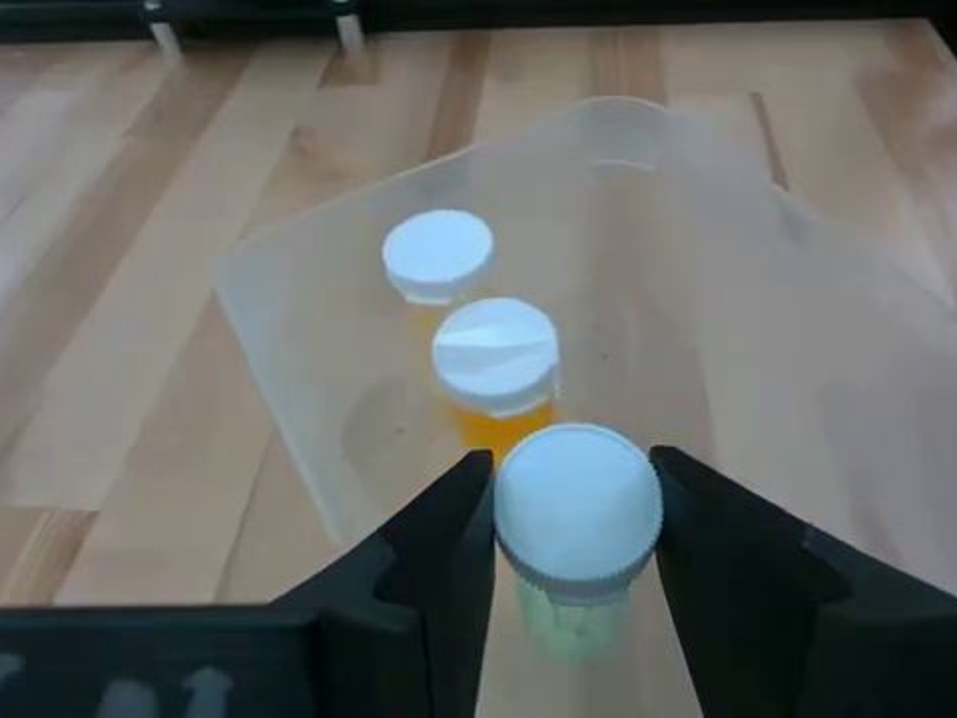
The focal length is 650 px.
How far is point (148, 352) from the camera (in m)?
0.22
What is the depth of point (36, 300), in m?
0.24
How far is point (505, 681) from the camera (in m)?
0.15
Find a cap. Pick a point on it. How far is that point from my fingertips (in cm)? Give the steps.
Where the fingertips would meet: pixel (570, 478), depth ≈ 11.0 cm
Cap: pixel (435, 250), depth ≈ 15.1 cm
Forward = object depth − fingertip depth = 15.1 − 11.0 = 4.1 cm
Right of the fingertips ≈ -2.7 cm
Down from the fingertips ≈ -4.6 cm
Distance = √(forward² + right² + down²) = √(4.1² + (-2.7)² + (-4.6)²) = 6.7 cm
